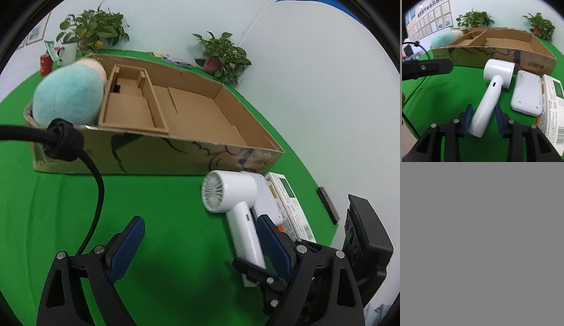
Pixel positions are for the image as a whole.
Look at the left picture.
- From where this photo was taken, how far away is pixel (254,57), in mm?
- 820 mm
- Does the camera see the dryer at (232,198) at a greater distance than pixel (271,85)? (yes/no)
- No
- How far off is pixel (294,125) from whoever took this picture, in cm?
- 64.7 cm
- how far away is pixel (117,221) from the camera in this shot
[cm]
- 14.6 cm
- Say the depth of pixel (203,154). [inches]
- 8.1 in
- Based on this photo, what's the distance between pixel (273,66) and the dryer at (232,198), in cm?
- 95.4 cm
